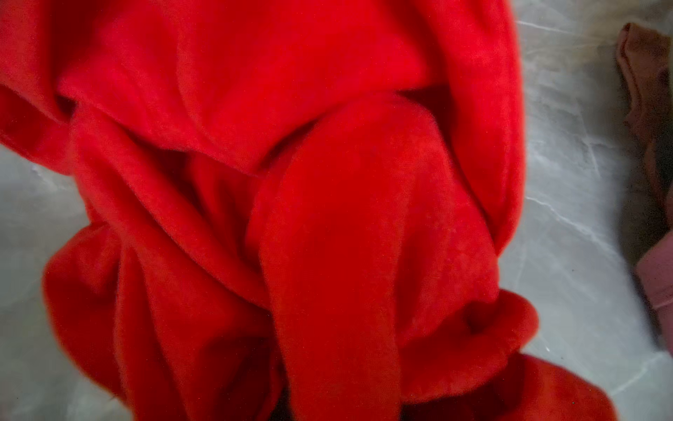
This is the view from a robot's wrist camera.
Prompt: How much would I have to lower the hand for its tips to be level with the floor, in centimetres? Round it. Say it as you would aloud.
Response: two centimetres

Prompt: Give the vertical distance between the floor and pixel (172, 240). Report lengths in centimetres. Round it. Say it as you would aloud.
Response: five centimetres

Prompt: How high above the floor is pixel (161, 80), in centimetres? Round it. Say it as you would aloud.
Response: seven centimetres

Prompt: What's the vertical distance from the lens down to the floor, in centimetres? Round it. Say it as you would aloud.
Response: twelve centimetres

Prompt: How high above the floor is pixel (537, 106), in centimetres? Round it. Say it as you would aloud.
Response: zero centimetres

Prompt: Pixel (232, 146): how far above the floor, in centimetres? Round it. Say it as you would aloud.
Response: seven centimetres

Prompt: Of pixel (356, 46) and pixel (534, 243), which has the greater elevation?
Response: pixel (356, 46)

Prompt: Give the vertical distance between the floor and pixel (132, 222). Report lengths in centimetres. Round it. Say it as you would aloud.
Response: five centimetres

